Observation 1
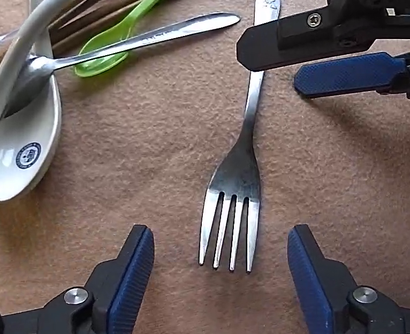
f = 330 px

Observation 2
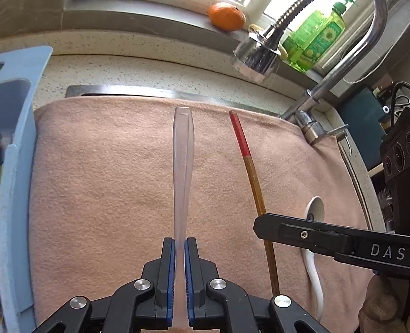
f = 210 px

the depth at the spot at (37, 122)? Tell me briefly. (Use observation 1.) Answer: Around 141 millimeters.
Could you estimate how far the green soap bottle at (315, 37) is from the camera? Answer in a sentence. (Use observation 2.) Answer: Its depth is about 385 millimeters.
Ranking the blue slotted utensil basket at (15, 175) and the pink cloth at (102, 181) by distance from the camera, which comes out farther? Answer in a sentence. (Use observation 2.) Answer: The pink cloth is deeper.
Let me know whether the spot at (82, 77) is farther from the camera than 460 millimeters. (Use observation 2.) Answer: no
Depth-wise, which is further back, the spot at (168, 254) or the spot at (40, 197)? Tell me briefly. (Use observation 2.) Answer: the spot at (40, 197)
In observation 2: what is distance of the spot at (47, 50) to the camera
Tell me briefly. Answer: Roughly 143 millimeters from the viewpoint.
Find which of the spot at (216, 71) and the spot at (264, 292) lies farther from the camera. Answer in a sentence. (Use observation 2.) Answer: It would be the spot at (216, 71).
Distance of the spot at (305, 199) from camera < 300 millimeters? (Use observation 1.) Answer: yes
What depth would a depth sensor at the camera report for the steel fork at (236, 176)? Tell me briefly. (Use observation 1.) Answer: Somewhere near 148 millimeters.
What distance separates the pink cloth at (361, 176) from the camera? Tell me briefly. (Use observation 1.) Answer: Around 153 millimeters.
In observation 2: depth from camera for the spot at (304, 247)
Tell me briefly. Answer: Somewhere near 112 millimeters.
